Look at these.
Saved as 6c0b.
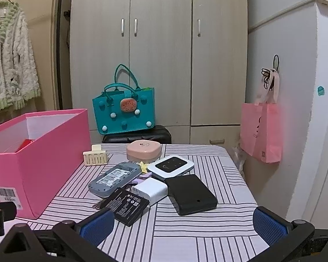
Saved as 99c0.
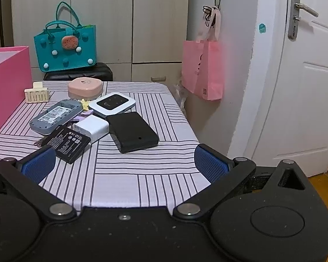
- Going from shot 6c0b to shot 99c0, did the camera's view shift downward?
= yes
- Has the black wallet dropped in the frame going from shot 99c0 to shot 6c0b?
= yes
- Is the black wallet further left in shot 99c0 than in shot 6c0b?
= yes
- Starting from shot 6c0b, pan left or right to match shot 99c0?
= right
